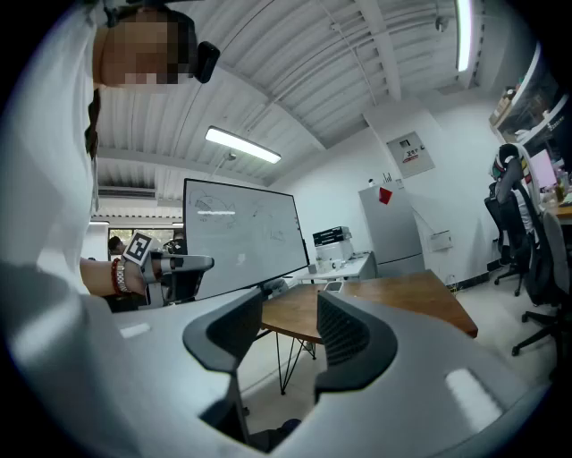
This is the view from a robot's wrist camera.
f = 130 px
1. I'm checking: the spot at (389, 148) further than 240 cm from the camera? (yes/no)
no
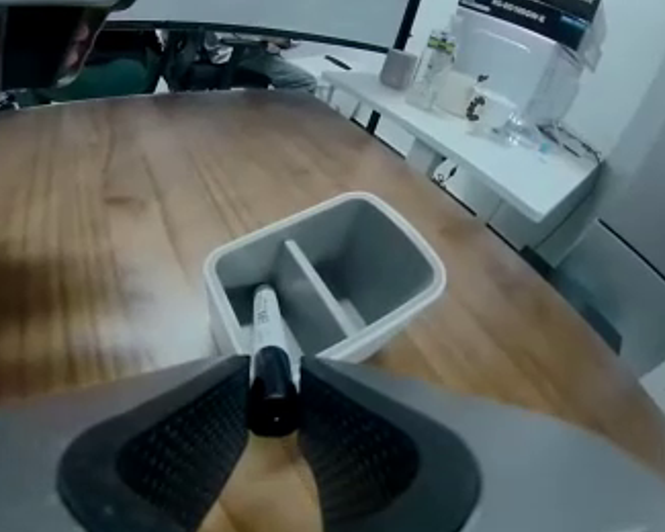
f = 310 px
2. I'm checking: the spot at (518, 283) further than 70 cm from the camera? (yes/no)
no
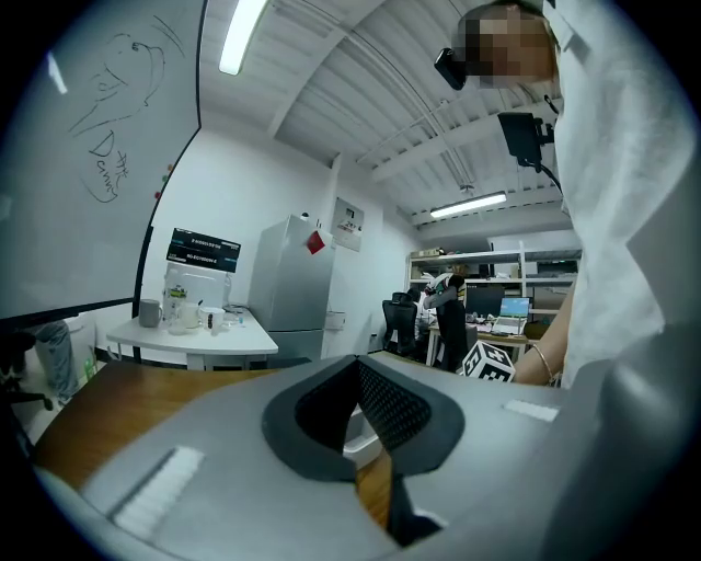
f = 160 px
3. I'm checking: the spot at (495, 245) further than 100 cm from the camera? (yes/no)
yes
